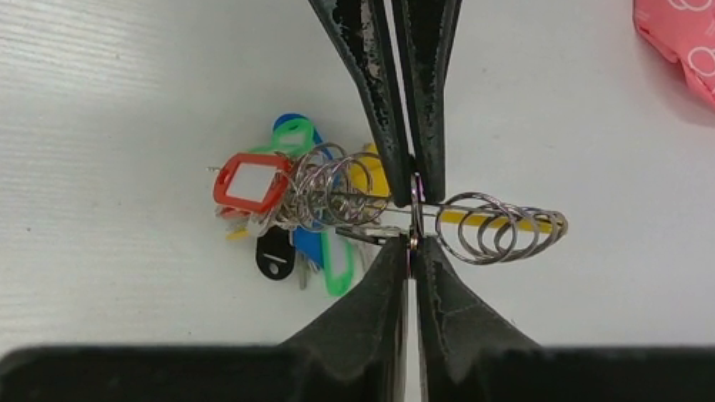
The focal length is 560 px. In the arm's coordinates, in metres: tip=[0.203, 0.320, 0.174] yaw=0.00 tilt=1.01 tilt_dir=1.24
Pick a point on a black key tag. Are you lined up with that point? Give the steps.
Black key tag: pixel (274, 254)
Going straight down, the gripper lands at: (275, 226)
Error right in the image ≈ 0.000 m
Error up in the image ≈ -0.013 m
Image right, in the arm's axes = (cos(yaw), sin(yaw)) = (cos(0.00), sin(0.00)) = (1.000, 0.000)
Image up, in the arm's axes = (-sin(yaw), cos(yaw)) = (0.000, 1.000)
Move = error right × image right + error up × image up = 0.000 × (1.000, 0.000) + (-0.013) × (0.000, 1.000) = (0.000, -0.013) m
Target = tip + move = (0.203, 0.320) + (0.000, -0.013) = (0.203, 0.307) m
Length of the move = √(0.000² + (-0.013)²) = 0.013 m
Lined up (within 0.02 m)? 0.013 < 0.02, so yes
